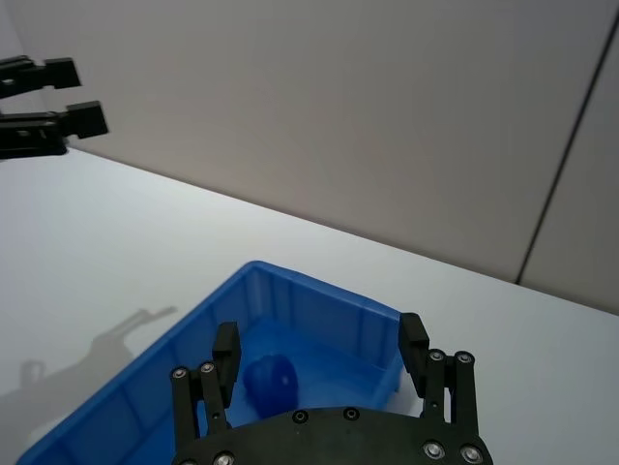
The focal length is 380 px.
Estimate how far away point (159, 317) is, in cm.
42.9
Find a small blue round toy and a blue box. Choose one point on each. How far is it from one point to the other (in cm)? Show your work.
Small blue round toy: pixel (269, 380), depth ≈ 29.9 cm
Blue box: pixel (336, 334), depth ≈ 36.2 cm
Difference in the image plane ≈ 6.0 cm
Depth difference = 36.2 - 29.9 = 6.3 cm
Distance = √(difference in the image plane² + depth difference²) = √(6.0² + 6.3²) = 8.7 cm
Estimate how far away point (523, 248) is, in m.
0.432
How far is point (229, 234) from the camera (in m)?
0.541
